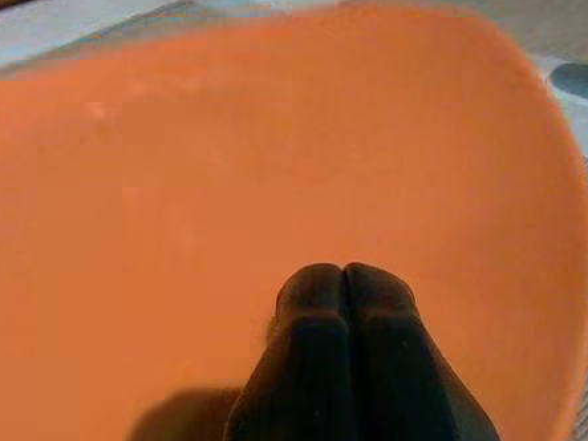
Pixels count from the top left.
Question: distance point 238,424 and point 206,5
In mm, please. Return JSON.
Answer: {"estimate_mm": 339}

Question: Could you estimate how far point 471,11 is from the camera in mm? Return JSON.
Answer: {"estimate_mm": 276}

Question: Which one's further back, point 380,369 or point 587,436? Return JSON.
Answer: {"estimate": "point 587,436"}

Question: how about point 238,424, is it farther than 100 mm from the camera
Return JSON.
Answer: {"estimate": false}

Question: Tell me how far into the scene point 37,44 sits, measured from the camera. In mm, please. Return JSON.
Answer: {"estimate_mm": 361}

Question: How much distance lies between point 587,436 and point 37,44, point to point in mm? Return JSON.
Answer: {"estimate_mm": 379}

